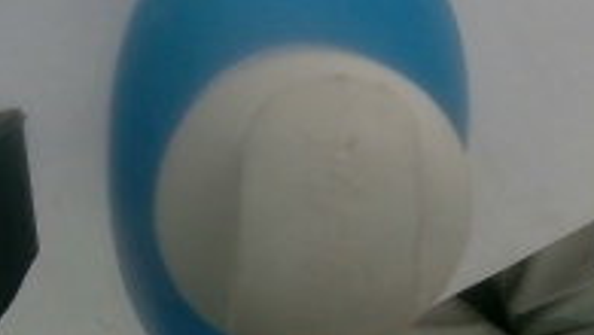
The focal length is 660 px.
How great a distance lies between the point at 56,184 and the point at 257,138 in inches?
8.38

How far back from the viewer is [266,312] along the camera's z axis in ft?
0.212

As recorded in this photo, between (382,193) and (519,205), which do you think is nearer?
(382,193)

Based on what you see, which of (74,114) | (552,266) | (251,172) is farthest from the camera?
(552,266)

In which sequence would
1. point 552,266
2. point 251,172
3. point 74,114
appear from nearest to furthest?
point 251,172 < point 74,114 < point 552,266

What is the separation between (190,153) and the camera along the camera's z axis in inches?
2.48

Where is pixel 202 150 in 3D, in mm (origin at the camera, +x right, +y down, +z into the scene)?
(-9, -2, 62)

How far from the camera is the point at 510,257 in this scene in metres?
0.280

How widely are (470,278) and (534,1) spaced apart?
0.113m

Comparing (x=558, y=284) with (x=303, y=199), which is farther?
(x=558, y=284)

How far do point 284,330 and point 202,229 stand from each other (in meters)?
0.013

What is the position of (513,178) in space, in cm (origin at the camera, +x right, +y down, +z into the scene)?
(8.5, 0.4, 27.1)

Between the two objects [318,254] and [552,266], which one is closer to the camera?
[318,254]

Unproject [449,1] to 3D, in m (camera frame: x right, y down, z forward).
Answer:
(0.057, -0.063, 0.248)

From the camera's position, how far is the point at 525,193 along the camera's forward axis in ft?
0.896

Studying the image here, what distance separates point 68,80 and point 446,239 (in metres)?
0.205

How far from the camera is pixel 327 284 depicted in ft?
0.207

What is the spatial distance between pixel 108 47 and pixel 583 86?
18.4 centimetres

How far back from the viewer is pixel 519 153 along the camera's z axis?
268 millimetres

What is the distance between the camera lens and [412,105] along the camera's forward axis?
6.3cm

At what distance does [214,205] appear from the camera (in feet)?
0.201

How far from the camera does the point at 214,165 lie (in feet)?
0.199
